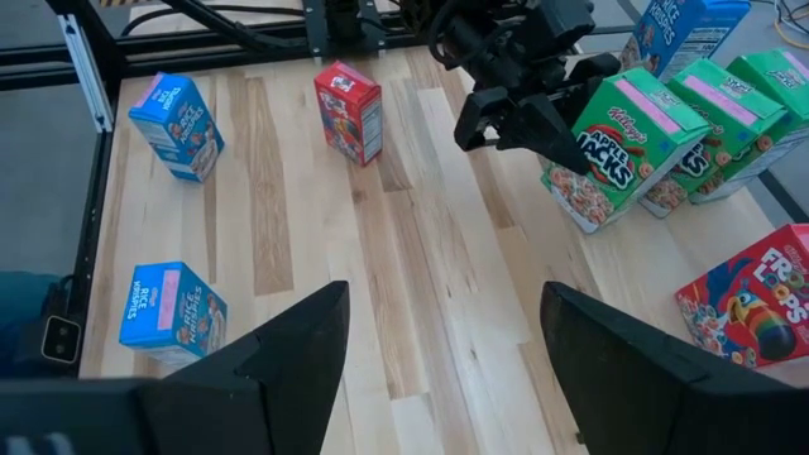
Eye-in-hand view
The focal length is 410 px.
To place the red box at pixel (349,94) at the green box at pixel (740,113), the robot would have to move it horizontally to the right in the image.
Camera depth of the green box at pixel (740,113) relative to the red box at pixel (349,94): closer.
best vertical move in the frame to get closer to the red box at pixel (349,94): up
